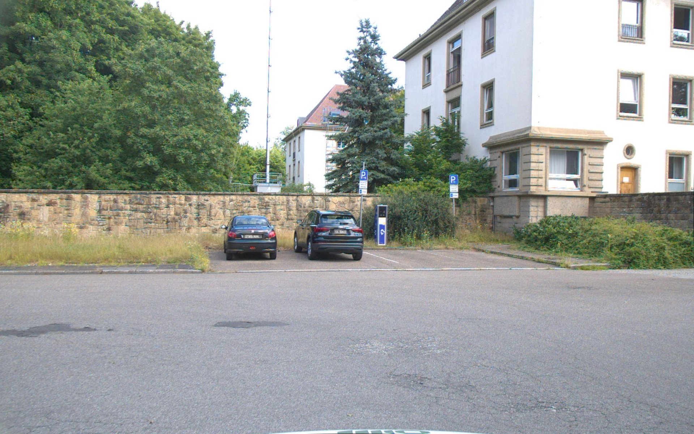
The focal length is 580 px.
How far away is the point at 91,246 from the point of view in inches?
730

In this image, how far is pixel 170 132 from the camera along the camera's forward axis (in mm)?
34771

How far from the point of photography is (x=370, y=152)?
29.8 m

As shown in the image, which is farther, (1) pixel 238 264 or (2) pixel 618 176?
(2) pixel 618 176

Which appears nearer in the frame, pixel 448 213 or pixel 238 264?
pixel 238 264

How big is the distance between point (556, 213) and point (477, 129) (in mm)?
7604

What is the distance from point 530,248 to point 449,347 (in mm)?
17810

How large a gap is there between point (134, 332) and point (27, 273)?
9.52 m

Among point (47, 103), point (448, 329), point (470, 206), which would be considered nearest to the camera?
point (448, 329)

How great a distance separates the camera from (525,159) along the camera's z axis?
2680 centimetres

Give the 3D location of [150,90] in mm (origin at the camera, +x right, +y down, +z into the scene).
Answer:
(-11970, -6917, 34615)

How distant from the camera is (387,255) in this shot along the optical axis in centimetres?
2073

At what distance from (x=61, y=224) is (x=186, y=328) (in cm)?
1965

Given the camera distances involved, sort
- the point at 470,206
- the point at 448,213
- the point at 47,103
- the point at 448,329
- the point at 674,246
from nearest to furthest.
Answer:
the point at 448,329 → the point at 674,246 → the point at 448,213 → the point at 470,206 → the point at 47,103

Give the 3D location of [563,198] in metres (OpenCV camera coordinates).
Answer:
(9.59, -0.67, 26.54)

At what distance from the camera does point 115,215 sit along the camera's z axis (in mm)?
24754

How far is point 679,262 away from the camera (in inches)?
769

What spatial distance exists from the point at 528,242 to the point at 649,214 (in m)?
5.00

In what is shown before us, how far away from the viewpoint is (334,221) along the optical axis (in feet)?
62.3

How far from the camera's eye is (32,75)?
4199 centimetres

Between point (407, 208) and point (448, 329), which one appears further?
point (407, 208)

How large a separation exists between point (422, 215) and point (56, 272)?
1511 cm

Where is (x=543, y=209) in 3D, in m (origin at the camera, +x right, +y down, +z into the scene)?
(8.65, -0.16, 26.49)
